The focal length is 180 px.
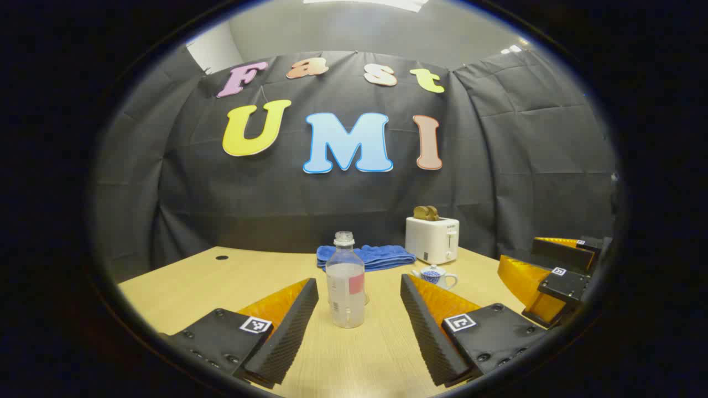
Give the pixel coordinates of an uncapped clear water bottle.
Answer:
(345, 282)

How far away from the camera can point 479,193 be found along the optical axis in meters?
0.753

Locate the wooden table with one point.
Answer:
(193,282)

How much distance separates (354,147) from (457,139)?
1.800 ft

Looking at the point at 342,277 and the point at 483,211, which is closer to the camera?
the point at 342,277

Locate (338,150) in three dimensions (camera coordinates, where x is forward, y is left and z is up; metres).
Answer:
(0.729, 0.067, 0.264)

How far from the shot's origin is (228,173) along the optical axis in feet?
2.307

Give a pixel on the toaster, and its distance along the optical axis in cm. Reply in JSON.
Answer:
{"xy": [431, 239], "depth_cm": 55.0}

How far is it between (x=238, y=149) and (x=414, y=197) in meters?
0.871

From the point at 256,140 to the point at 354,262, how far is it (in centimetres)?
78.1

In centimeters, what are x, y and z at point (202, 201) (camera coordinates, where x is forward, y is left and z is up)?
(69.3, 81.5, 1.5)

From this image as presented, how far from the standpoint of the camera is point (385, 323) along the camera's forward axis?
0.269 meters

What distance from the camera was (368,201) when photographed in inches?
28.80

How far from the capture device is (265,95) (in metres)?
0.721

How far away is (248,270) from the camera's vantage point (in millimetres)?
493

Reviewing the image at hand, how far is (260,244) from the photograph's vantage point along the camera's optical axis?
709 mm

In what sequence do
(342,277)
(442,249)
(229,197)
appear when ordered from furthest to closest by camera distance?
(229,197) → (442,249) → (342,277)

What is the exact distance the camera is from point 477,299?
284 mm

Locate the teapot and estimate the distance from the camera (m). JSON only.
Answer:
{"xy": [436, 275], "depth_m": 0.347}

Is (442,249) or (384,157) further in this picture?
(384,157)

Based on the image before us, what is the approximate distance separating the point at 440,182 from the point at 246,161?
36.35 inches
